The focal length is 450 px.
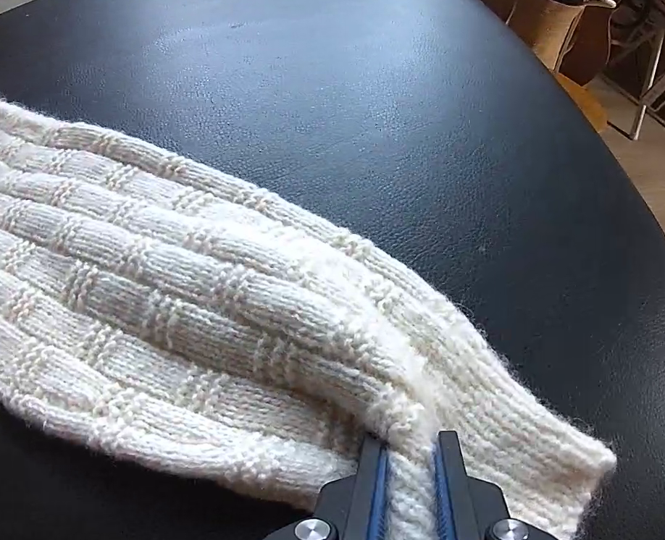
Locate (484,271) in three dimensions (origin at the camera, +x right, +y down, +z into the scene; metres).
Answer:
(0.059, 0.000, 0.167)

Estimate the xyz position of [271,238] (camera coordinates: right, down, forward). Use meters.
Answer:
(-0.020, -0.010, 0.146)

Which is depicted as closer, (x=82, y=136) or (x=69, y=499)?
(x=69, y=499)

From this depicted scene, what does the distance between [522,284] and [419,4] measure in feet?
0.81

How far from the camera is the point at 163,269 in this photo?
0.440ft

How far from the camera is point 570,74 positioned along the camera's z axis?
3.173ft

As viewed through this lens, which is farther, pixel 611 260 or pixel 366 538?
pixel 611 260

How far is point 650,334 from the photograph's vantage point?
6.26 inches

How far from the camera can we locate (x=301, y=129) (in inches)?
7.86

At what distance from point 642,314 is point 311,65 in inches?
8.31

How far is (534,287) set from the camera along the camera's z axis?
16.5 cm

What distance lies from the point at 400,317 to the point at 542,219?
0.316 ft

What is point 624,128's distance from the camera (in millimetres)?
1162

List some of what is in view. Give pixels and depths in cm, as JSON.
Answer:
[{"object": "black seat", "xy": [348, 94], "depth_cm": 21.7}]

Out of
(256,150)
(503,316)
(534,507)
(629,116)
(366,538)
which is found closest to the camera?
(366,538)

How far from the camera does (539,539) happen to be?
64mm

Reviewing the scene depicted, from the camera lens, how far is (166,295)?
13.1 cm

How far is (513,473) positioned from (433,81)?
0.678 feet
